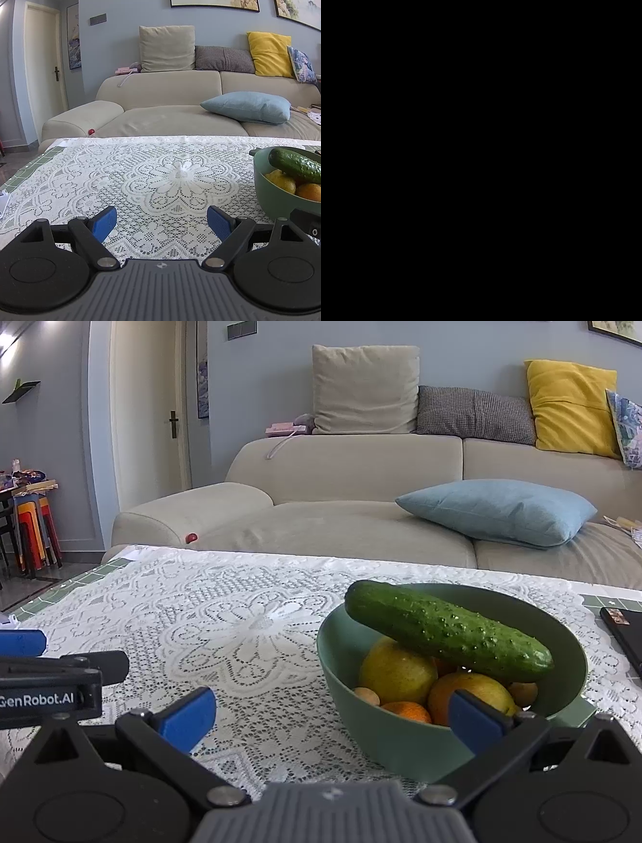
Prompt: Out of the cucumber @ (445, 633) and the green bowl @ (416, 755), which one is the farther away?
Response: The cucumber

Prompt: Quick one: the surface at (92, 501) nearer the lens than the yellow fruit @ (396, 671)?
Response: No

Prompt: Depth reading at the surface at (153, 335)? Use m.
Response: 2.26 meters

